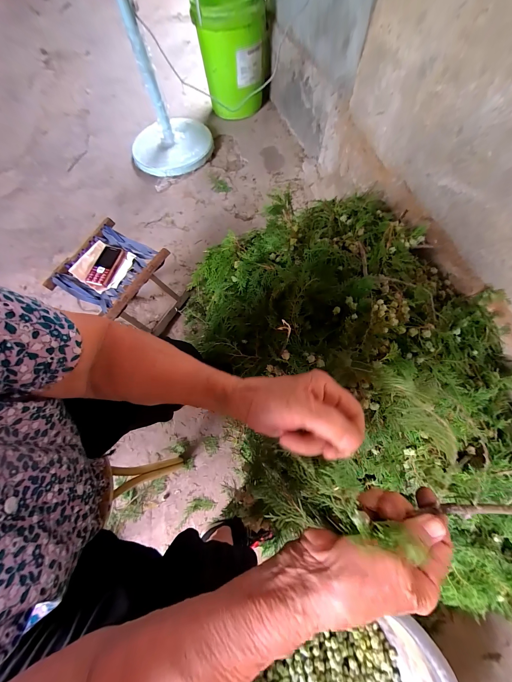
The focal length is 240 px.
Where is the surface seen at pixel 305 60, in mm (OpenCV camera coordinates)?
(182, -1035, 880)

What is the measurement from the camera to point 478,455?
410 mm

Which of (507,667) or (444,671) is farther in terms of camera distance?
(507,667)

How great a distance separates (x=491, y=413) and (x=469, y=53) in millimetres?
709

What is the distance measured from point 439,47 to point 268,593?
983 mm

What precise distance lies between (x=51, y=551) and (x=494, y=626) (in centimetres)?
89.6

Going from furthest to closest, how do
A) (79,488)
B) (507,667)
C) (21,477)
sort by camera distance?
(507,667) > (79,488) > (21,477)

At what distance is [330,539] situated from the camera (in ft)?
0.61

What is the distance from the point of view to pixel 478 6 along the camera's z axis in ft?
1.48

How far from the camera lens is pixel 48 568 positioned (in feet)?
0.69

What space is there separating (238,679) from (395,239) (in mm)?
624

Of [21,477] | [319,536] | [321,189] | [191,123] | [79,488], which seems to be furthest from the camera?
[191,123]

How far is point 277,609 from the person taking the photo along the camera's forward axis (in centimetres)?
16.4

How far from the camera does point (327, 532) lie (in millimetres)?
192

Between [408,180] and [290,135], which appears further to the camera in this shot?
[290,135]

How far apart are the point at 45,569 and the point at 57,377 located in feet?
0.56

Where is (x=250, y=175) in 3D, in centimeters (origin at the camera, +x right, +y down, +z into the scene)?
(-2.5, -72.8, 104.2)

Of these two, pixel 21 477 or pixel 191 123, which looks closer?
pixel 21 477

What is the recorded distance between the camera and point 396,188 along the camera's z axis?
2.200 ft

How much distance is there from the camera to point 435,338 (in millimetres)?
419

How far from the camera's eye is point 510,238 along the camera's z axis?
489mm

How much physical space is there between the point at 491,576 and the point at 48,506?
74.8 centimetres

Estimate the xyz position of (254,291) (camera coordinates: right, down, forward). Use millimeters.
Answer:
(-3, -112, 532)
